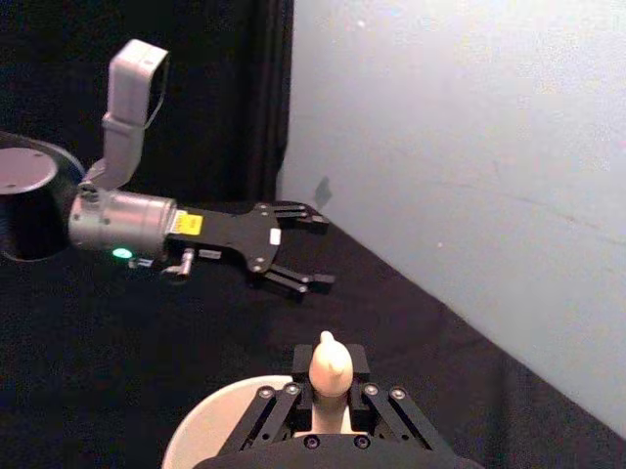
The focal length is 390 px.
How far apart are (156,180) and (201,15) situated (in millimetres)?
367

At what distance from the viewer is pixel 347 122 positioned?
2.365 ft

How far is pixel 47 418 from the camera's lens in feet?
0.951

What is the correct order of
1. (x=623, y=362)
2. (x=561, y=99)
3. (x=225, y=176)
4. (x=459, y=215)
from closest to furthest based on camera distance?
1. (x=623, y=362)
2. (x=561, y=99)
3. (x=459, y=215)
4. (x=225, y=176)

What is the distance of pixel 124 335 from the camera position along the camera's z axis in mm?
392

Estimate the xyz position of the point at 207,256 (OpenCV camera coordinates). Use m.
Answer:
(-0.091, 0.019, 0.339)

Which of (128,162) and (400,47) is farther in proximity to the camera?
(400,47)

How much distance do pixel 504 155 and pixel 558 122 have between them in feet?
0.221

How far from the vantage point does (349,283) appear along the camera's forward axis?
0.561 meters

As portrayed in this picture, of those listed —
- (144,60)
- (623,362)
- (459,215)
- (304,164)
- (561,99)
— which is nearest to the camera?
(144,60)

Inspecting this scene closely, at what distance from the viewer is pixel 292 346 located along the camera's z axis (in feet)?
1.367

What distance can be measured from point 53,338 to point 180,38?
0.670 metres

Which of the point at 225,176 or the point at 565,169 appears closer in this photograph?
the point at 565,169

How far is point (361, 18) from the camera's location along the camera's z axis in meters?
0.661

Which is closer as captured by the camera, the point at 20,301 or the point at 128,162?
the point at 128,162

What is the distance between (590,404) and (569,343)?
6.0cm

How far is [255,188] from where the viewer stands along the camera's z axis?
97.4 cm

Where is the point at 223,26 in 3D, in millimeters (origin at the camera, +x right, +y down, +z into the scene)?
(-190, -453, 831)

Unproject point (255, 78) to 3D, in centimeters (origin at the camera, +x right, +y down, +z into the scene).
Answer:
(-12.8, -36.3, 89.1)

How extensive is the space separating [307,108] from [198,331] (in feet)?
1.930

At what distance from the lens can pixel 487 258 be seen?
1.575ft

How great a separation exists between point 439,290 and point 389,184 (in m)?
0.190

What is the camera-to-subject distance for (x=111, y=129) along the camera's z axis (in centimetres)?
25.2
